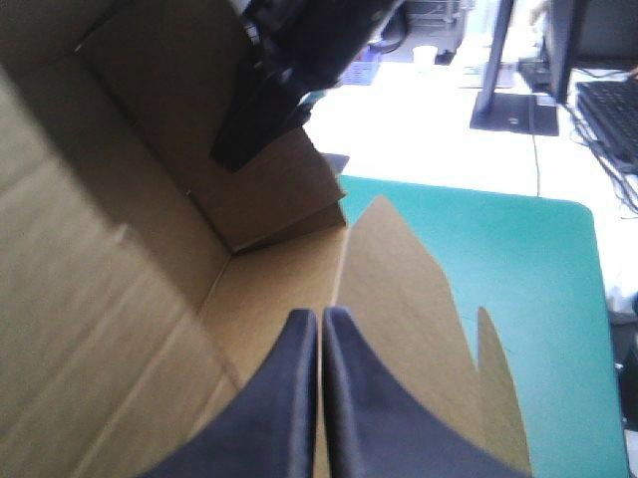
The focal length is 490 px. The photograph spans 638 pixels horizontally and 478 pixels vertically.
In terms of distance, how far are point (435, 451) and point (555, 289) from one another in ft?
2.253

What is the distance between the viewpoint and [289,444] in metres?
0.066

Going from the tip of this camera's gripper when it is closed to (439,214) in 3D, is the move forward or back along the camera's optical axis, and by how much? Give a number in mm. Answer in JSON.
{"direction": "forward", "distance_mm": 712}

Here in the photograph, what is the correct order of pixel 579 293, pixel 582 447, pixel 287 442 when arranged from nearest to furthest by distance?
pixel 287 442 → pixel 582 447 → pixel 579 293

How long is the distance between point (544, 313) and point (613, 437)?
0.169 meters

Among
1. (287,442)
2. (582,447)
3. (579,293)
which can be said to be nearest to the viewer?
(287,442)

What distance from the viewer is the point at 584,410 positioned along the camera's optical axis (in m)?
0.530

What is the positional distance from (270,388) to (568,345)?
0.617 metres

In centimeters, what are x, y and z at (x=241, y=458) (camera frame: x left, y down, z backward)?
(0.9, 3.0, -6.2)

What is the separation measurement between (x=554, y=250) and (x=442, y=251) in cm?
16.2

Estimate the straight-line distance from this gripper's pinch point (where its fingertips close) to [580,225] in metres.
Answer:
0.779

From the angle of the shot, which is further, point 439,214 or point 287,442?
point 439,214

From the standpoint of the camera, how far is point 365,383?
3.24 inches

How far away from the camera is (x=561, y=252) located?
73.2 centimetres

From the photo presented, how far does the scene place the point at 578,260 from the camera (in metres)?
0.716

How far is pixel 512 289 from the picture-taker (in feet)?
2.224

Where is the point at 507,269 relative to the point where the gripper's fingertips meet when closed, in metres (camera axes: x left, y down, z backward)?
(-0.275, 0.047, -0.591)

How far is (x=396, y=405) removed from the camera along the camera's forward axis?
76 millimetres

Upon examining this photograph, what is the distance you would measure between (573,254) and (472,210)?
168mm

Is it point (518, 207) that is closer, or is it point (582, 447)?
point (582, 447)

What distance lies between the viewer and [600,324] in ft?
2.031

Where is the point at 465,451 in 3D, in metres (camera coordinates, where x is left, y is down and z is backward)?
(-0.019, 0.030, -0.063)

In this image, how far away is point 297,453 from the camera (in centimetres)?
6.4

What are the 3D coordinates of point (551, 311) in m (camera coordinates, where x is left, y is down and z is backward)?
(-0.305, 0.125, -0.641)

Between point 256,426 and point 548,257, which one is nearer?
point 256,426

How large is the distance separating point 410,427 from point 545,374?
0.578 m
